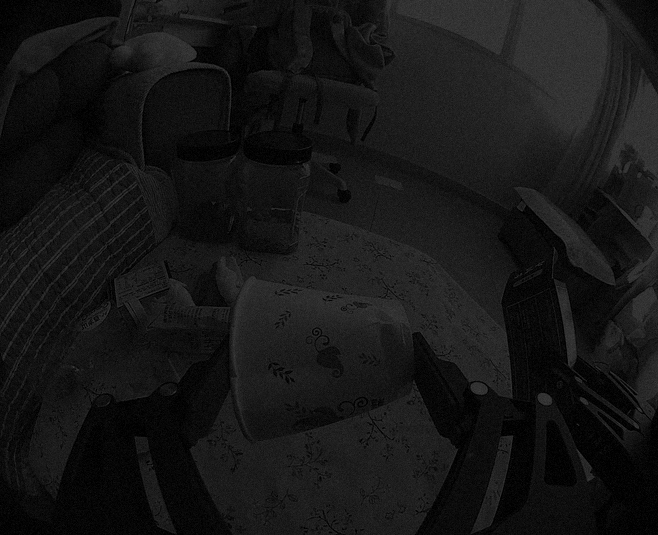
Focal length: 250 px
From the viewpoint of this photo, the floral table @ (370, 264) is 40.1 cm away.
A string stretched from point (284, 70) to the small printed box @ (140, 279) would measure 78.9 cm.
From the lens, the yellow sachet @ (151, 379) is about 19.4 cm away.
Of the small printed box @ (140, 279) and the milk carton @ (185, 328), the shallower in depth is the milk carton.
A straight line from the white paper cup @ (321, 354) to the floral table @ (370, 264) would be 31.5 cm long.
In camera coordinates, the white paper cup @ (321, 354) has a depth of 9.9 cm.
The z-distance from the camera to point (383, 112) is 137.7 cm.
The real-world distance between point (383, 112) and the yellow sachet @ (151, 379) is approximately 173.4 cm.
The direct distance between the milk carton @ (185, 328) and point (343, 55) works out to 101.2 cm.
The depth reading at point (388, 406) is 24.4 cm.
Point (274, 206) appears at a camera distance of 33.8 cm.
